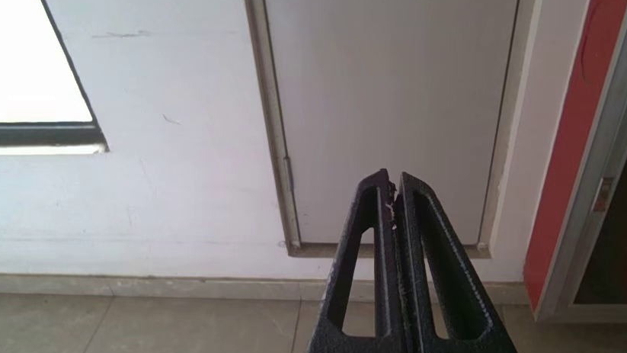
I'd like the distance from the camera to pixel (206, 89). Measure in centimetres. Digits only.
113.2
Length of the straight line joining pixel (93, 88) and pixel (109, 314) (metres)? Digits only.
0.749
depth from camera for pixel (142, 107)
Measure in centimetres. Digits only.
118.3
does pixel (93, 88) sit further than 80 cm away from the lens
Yes.
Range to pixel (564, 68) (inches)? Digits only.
38.8
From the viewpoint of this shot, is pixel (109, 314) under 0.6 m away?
No.
